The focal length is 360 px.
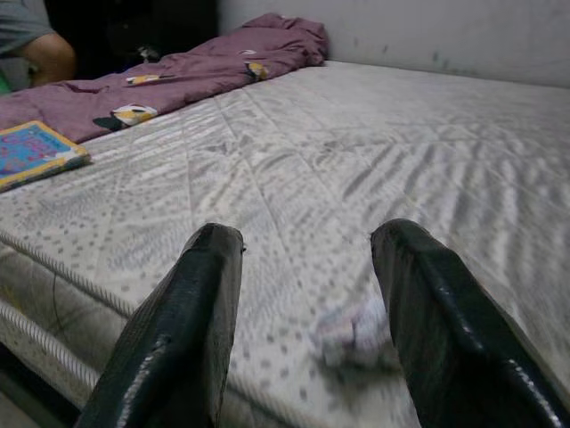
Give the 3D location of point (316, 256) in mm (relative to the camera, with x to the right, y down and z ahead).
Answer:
(35, 49, 393)

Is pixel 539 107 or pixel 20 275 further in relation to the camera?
pixel 539 107

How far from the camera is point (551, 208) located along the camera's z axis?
0.498 m

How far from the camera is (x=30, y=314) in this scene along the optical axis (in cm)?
38.2

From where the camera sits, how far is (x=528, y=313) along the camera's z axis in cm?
32.9

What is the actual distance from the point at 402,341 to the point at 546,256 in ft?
1.369

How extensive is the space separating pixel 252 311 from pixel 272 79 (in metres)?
0.975

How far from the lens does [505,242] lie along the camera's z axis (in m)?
0.423

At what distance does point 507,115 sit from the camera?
872mm

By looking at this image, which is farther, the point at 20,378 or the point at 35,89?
the point at 35,89

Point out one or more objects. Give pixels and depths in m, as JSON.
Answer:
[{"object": "small crumpled scrap", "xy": [357, 337], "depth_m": 0.252}]

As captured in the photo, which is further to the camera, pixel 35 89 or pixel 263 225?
pixel 35 89

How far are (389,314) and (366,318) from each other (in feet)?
0.584

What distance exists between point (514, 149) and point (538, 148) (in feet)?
0.170

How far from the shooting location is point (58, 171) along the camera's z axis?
57.0 centimetres

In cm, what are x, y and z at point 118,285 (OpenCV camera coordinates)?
(-16.4, 7.4, 35.5)

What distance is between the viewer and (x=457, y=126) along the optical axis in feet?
2.591

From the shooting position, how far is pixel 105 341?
321mm
